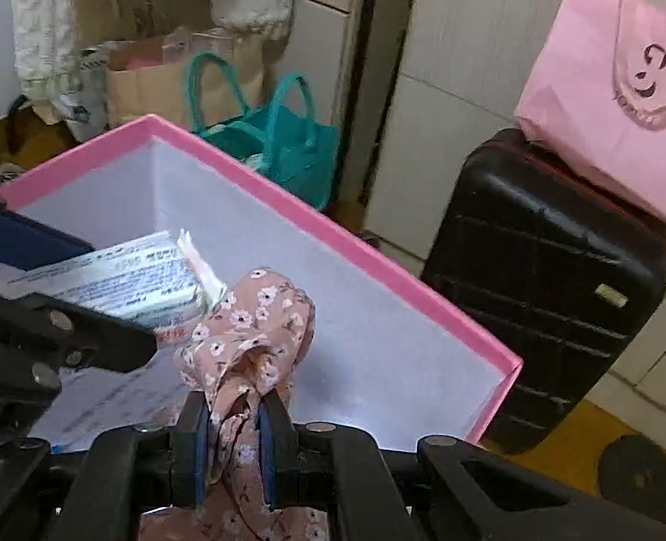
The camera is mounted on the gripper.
### Which is closer: pixel 159,199, pixel 240,402? Tell me briefly.
Pixel 240,402, it seems.

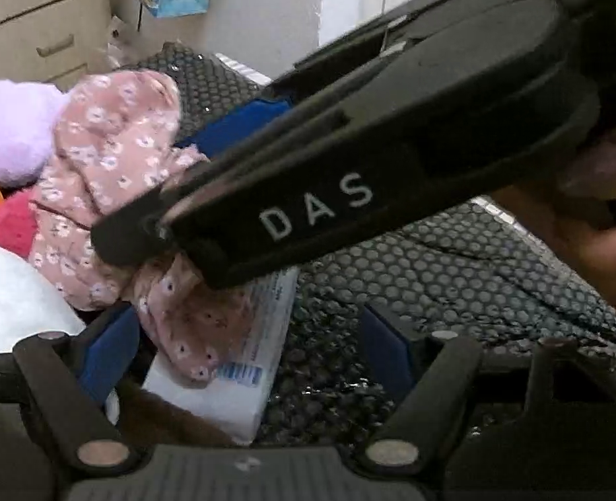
### Which is closer: pixel 212,248, pixel 440,410? Tell me briefly.
Pixel 440,410, it seems.

